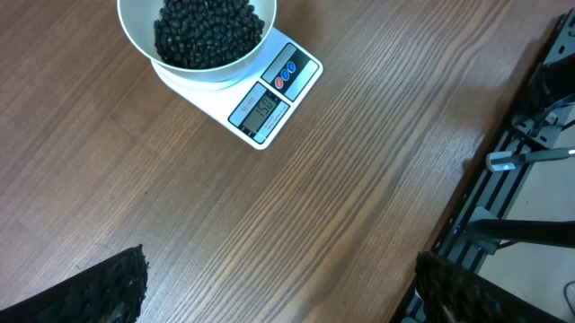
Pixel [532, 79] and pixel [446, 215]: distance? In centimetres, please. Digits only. 24.5
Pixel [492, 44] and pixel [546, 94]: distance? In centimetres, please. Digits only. 11.3
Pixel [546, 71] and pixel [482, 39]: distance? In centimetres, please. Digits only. 10.0
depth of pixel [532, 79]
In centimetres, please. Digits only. 42.8
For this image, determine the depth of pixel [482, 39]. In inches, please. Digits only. 18.0
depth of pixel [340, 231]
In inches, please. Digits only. 15.2
